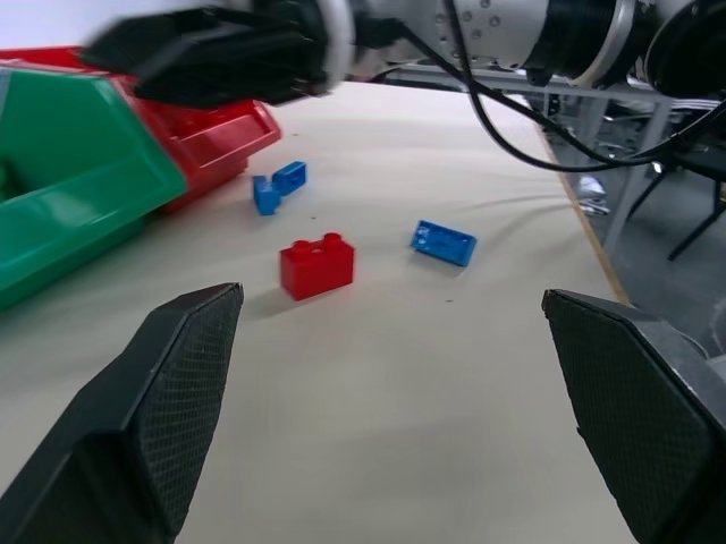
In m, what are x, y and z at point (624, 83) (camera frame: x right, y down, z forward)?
(0.163, -0.119, 0.273)

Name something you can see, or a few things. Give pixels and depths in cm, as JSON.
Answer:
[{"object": "red block", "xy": [319, 264], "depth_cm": 20.5}]

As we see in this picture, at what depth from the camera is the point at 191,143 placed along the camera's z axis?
255mm

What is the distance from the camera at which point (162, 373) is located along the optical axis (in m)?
0.063

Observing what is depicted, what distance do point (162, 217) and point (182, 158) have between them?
0.050 meters

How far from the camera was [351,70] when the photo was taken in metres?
0.256

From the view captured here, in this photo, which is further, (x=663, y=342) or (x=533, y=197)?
(x=533, y=197)

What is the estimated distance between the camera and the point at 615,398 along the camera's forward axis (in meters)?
0.074

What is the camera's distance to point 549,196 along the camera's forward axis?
33.4 centimetres

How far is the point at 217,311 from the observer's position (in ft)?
0.280

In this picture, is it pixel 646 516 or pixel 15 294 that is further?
pixel 15 294

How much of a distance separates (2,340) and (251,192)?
180 mm

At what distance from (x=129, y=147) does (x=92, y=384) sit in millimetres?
202

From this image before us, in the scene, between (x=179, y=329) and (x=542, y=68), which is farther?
(x=542, y=68)

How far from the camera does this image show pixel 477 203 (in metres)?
0.315

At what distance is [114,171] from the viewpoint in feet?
0.692

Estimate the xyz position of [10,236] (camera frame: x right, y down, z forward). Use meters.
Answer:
(-0.130, -0.014, 0.163)

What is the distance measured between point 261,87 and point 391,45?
0.079 meters
